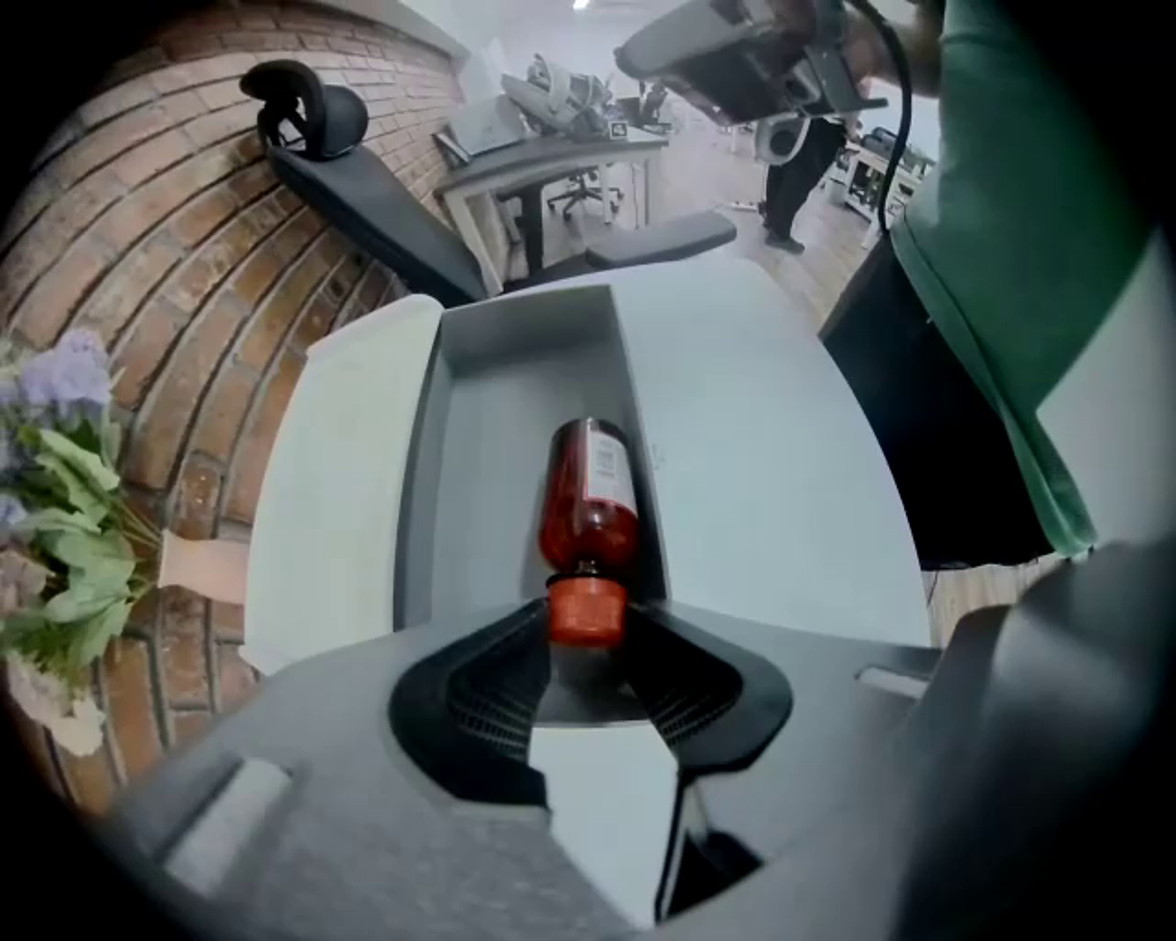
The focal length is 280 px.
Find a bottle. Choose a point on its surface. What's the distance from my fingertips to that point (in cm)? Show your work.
Where the fingertips would meet: at (607, 592), depth ≈ 11.0 cm
Bottle: at (590, 504), depth ≈ 11.8 cm
Ahead = object depth − fingertip depth = 11.8 − 11.0 = 0.8 cm
Right of the fingertips ≈ -0.7 cm
Down from the fingertips ≈ -3.7 cm
Distance = √(ahead² + right² + down²) = √(0.8² + (-0.7)² + (-3.7)²) = 3.8 cm
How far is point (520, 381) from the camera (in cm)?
21.0
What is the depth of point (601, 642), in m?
0.102
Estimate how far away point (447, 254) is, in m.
0.398
